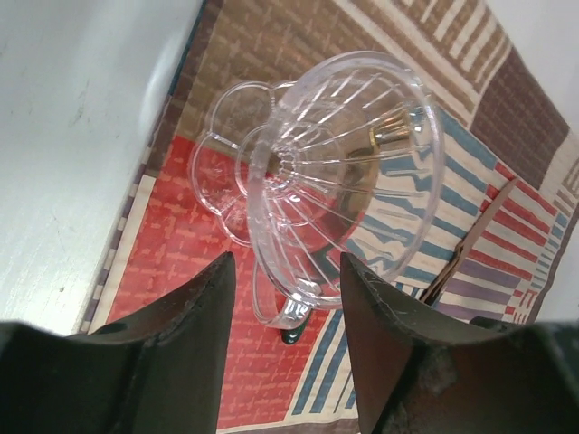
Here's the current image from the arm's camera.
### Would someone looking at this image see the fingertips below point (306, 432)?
no

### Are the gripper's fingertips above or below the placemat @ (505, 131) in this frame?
below

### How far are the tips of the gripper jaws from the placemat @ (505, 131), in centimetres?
31.2cm

